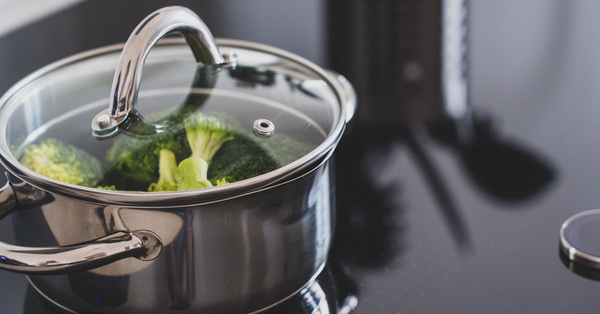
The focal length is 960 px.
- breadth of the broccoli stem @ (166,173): 13 mm
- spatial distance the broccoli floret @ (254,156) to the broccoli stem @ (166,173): 62 mm
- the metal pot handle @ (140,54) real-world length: 91 mm
